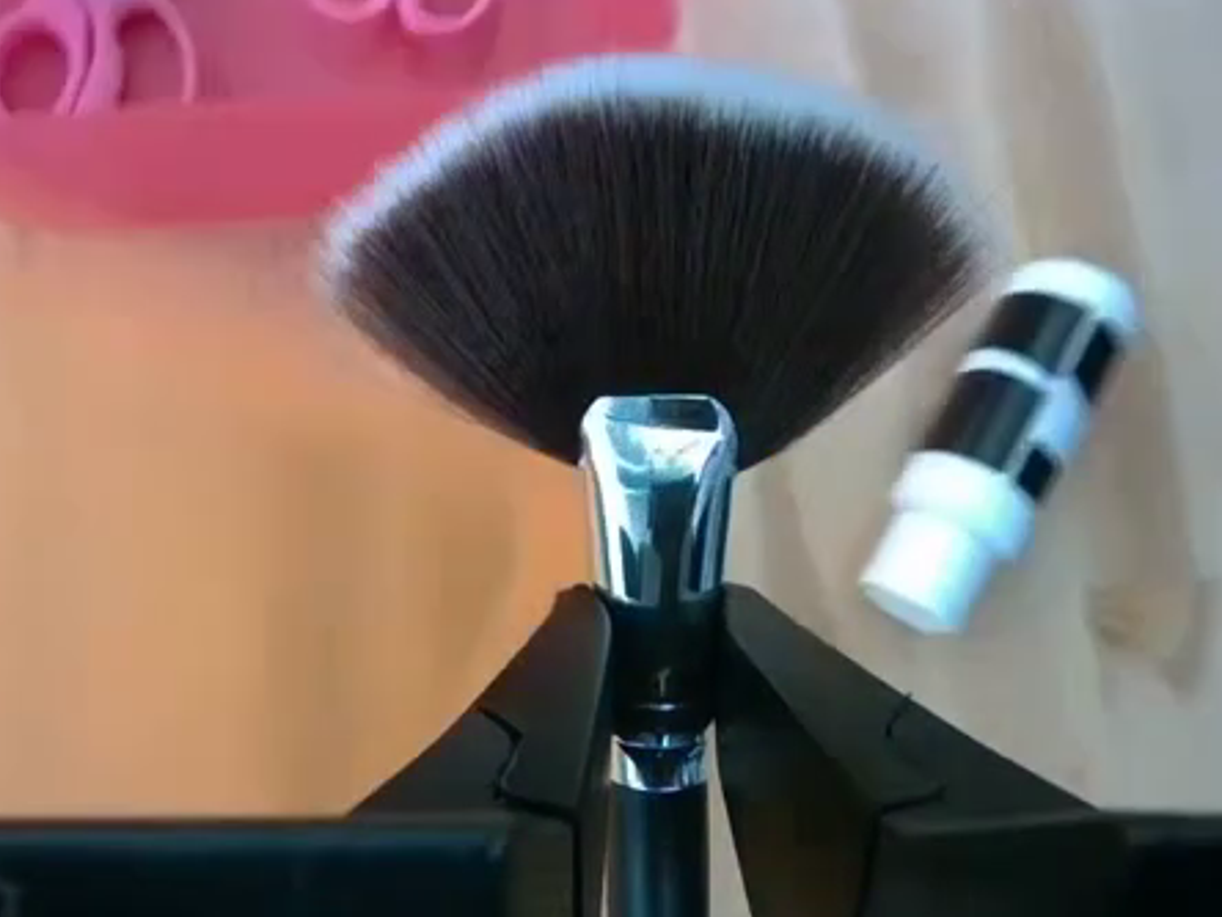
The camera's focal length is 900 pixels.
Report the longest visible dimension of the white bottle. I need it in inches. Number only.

4.0

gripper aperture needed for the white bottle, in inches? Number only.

1.3

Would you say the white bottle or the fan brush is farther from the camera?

white bottle

